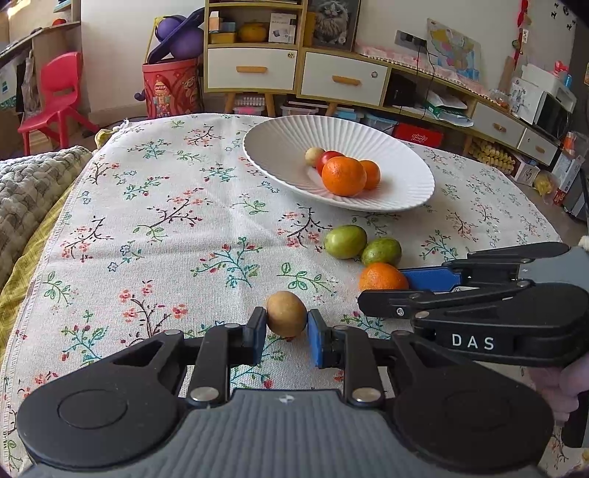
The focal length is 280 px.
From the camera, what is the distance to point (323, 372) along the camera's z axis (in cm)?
15.3

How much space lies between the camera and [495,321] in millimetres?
80

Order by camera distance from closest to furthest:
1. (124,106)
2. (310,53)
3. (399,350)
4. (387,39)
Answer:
(399,350), (310,53), (387,39), (124,106)

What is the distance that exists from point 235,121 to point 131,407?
40.1cm

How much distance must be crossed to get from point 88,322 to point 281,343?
0.134 meters

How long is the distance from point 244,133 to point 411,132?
1163 mm

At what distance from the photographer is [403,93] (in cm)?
103.4

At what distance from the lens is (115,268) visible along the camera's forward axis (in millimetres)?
183

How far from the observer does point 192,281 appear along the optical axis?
18.8 cm

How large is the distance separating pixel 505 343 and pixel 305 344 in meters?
0.118

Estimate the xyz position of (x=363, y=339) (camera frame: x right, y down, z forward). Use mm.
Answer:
(28, 32, 94)

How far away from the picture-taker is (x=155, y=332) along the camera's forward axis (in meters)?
0.154

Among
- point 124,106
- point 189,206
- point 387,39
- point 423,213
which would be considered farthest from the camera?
point 124,106

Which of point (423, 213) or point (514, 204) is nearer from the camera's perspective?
point (423, 213)

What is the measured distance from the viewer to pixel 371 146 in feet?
1.069

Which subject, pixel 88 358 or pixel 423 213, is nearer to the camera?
pixel 88 358

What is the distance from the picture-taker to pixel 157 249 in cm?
20.0

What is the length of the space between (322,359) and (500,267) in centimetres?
12.8

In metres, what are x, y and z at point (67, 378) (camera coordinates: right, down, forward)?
(-0.061, 0.035, 0.052)

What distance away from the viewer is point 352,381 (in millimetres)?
68

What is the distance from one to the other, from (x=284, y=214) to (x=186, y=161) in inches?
5.66

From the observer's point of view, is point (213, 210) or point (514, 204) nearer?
point (213, 210)

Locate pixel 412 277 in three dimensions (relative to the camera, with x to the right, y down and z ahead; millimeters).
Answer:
(90, 19, 183)
